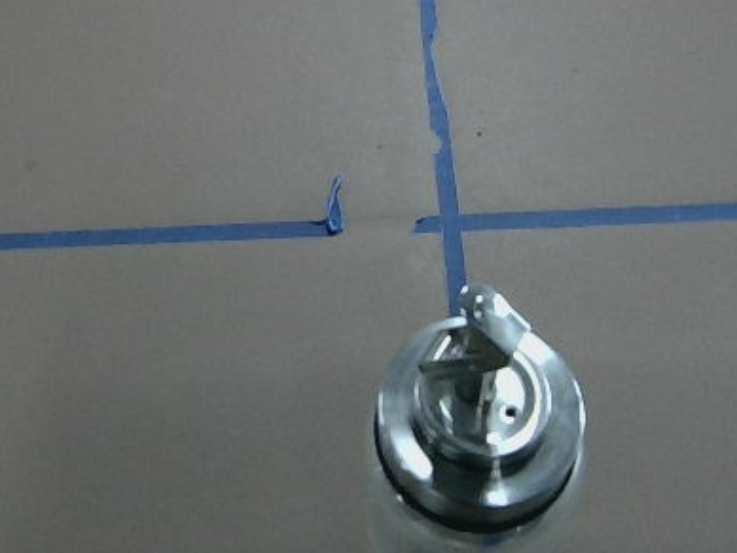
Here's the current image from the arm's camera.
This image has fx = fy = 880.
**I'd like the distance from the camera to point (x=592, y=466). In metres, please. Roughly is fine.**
That's 0.39m.

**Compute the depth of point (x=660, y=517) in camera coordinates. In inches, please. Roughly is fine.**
It's about 15in away.

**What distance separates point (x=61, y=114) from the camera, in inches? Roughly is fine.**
Looks like 19in.

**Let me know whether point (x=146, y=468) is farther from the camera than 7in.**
yes

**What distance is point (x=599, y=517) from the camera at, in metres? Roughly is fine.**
Close to 0.37m.

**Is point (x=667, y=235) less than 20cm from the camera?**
no

